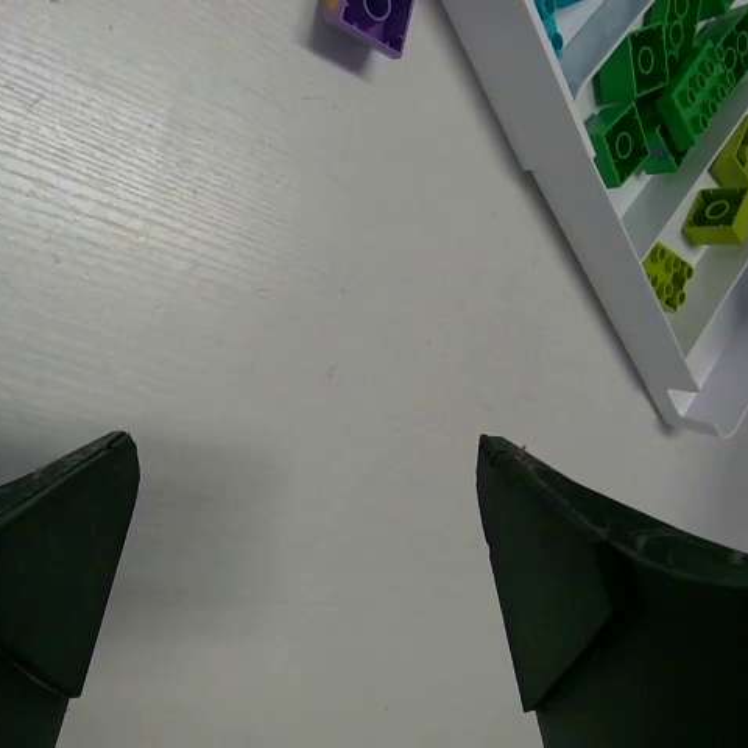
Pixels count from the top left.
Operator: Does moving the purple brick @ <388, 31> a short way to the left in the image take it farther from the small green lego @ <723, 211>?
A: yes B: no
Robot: A
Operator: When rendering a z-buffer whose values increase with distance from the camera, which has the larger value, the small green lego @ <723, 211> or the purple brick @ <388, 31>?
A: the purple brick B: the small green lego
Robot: B
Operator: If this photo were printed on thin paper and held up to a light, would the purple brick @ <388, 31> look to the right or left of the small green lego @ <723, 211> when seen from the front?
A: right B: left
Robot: B
